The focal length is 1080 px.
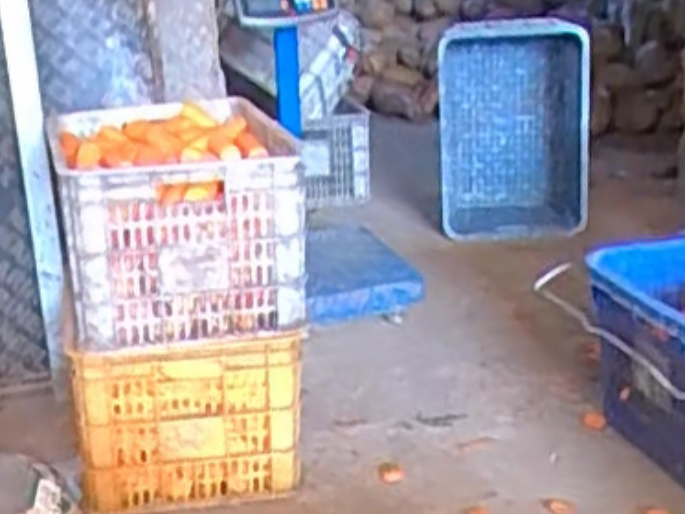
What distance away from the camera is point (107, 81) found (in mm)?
2183

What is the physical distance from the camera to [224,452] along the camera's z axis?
5.221 ft

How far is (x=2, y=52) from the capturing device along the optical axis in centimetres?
207.6

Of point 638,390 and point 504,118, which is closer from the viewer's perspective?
point 638,390

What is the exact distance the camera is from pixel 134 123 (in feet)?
6.32

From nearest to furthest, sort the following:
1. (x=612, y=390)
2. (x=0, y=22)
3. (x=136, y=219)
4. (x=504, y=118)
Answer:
(x=136, y=219)
(x=612, y=390)
(x=0, y=22)
(x=504, y=118)

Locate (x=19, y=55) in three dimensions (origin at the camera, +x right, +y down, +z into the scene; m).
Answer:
(-0.618, -0.385, 2.057)

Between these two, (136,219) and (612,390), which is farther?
(612,390)

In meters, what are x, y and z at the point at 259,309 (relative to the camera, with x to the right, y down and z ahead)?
(-0.119, 0.076, 1.555)

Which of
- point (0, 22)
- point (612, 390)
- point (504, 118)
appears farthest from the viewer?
point (504, 118)

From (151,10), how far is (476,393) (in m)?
1.02

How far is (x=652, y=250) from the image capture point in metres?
1.76

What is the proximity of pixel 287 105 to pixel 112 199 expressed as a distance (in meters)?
1.45

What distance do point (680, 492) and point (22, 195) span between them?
127.0cm

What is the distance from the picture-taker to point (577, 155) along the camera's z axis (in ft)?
8.60

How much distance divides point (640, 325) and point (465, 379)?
46.2cm

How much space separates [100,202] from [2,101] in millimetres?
713

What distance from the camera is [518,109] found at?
8.564ft

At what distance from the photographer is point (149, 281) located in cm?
152.0

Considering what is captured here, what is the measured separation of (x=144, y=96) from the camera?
6.939 ft

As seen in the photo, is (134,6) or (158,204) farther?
(134,6)

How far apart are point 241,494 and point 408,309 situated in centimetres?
63.6

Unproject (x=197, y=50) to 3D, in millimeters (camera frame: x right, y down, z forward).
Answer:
(-299, -426, 2229)
